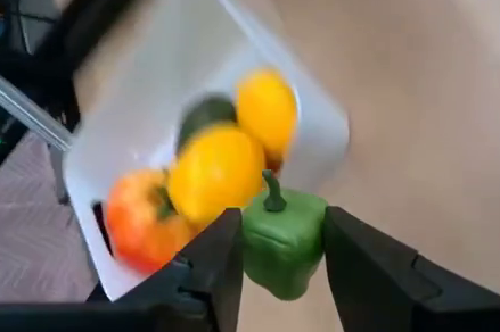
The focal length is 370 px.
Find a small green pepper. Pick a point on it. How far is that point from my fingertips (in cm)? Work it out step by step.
Where the fingertips would meet: at (279, 228), depth ≈ 10.9 cm
Small green pepper: at (281, 239), depth ≈ 10.3 cm
Ahead = object depth - fingertip depth = 10.3 - 10.9 = -0.6 cm
Right of the fingertips ≈ 0.0 cm
Down from the fingertips ≈ 0.2 cm
Distance = √(ahead² + right² + down²) = √((-0.6)² + 0.0² + 0.2²) = 0.6 cm
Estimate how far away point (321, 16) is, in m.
0.251
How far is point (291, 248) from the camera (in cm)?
10.3
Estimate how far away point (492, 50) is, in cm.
18.7
